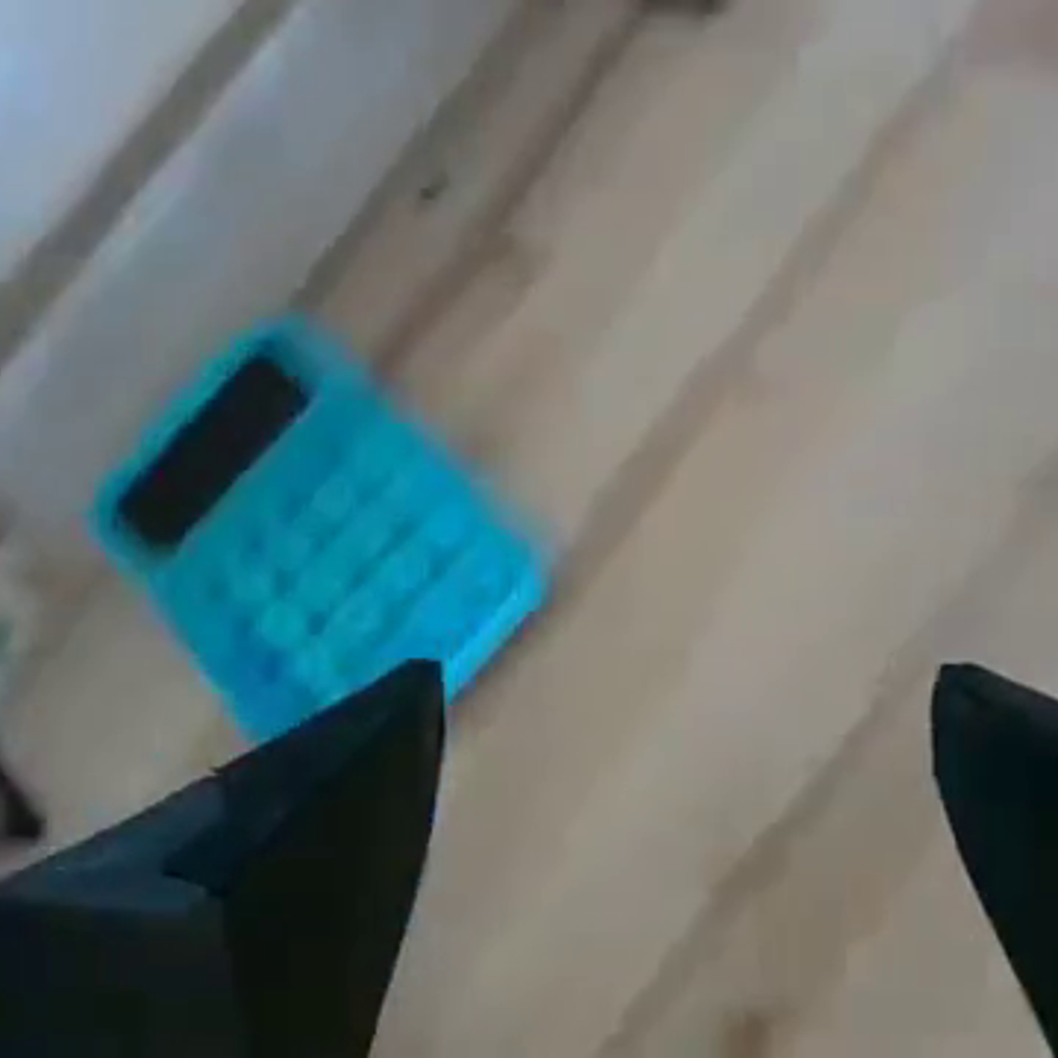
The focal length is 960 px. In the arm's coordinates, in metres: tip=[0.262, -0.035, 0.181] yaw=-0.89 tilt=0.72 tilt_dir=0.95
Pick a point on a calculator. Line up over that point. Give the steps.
Calculator: pixel (333, 559)
Going straight down, the gripper lands at: (755, 812)
Offset right in the image ≈ -0.135 m
Offset up in the image ≈ 0.083 m
Image right, in the arm's axes = (cos(yaw), sin(yaw)) = (cos(-0.89), sin(-0.89)) = (0.629, -0.777)
Image up, in the arm's axes = (-sin(yaw), cos(yaw)) = (0.777, 0.629)
Move = offset right * image right + offset up * image up = -0.135 * (0.629, -0.777) + 0.083 * (0.777, 0.629) = (-0.020, 0.157) m
Goal = tip + move = (0.262, -0.035) + (-0.020, 0.157) = (0.242, 0.122) m
Distance to move = sqrt((-0.020)^2 + 0.157^2) = 0.158 m
Lined up to begin with (within 0.02 m)? 0.158 >= 0.02, so no
